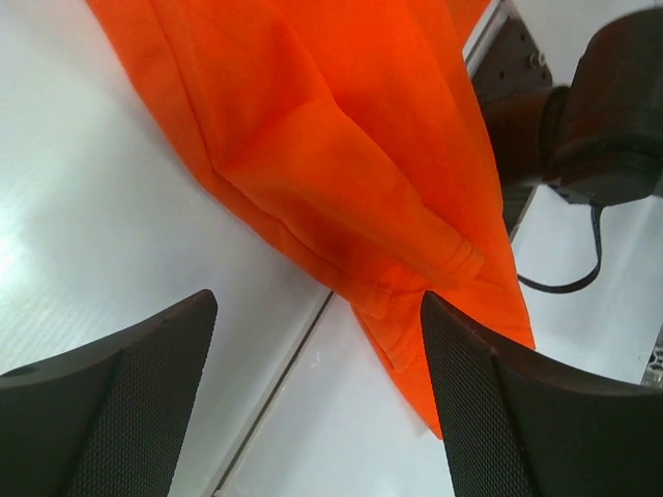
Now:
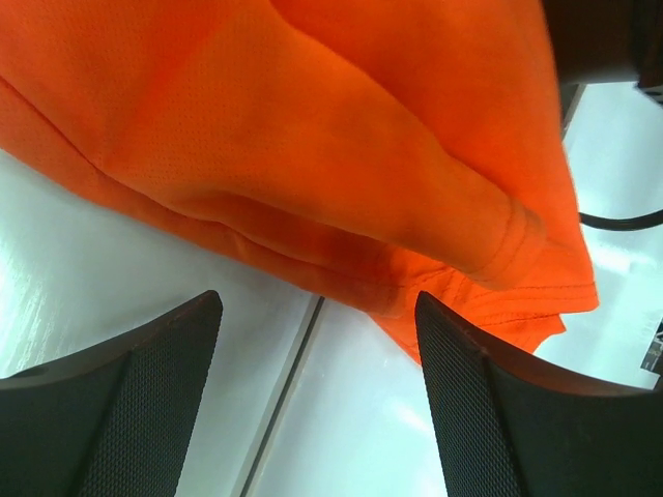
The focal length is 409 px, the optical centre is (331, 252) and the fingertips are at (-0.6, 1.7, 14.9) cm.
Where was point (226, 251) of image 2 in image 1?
[274, 241]
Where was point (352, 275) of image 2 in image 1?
[354, 277]
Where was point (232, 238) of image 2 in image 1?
[281, 231]
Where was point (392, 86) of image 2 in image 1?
[394, 158]
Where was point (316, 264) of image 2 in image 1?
[332, 263]
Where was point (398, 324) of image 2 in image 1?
[380, 326]
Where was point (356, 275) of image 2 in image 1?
[357, 278]
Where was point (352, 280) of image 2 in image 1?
[354, 280]
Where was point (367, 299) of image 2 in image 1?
[361, 298]
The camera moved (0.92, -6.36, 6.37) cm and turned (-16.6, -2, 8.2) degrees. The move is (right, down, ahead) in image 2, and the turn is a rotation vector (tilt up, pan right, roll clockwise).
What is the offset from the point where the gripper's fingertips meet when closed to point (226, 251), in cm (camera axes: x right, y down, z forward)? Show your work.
Same point in image 1: (274, 241)
Lens distortion: small
With the camera's turn undone = (274, 241) rotated by (16.6, 2, -8.2) degrees = (276, 127)
Parallax in y = 127 - 251 = -124 px
Pixels from centre = 127 - 252 = -125 px
Depth = (focal length × move down - pixels from centre × move ahead) / parallax = (409 × (-6.36) - (-125) × 6.37) / (-124) = (-2601.24 - (-796.25)) / (-124) = -1804.99 / (-124) = 14.6 cm
Right of the camera = (x - centre x) × depth / focal length = (226 - 331) × 14.6 / 409 = -3.7 cm
Down from the camera = (y - centre y) × depth / focal length = (251 - 252) × 14.6 / 409 = 0.0 cm
From the fingertips = (right, down, depth) - fingertips = (-3.7, 0.0, 14.6) - (-0.6, 1.7, 14.9) = (-3.1, -1.7, -0.3) cm
If I closed now, would that point be between the fingertips? maybe
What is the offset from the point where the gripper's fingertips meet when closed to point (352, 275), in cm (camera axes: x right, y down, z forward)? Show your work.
Same point in image 1: (354, 277)
Lens distortion: small
With the camera's turn undone = (354, 277) rotated by (16.6, 2, -8.2) degrees = (364, 152)
Parallax in y = 152 - 275 = -123 px
Pixels from centre = 152 - 252 = -100 px
Depth = (focal length × move down - pixels from centre × move ahead) / parallax = (409 × (-6.36) - (-100) × 6.37) / (-123) = (-2601.24 - (-637)) / (-123) = -1964.24 / (-123) = 16.0 cm
Right of the camera = (x - centre x) × depth / focal length = (352 - 331) × 16.0 / 409 = 0.8 cm
Down from the camera = (y - centre y) × depth / focal length = (275 - 252) × 16.0 / 409 = 0.9 cm
From the fingertips = (right, down, depth) - fingertips = (0.8, 0.9, 16.0) - (-0.6, 1.7, 14.9) = (1.4, -0.8, 1.1) cm
If I closed now, would that point be between the fingertips? maybe
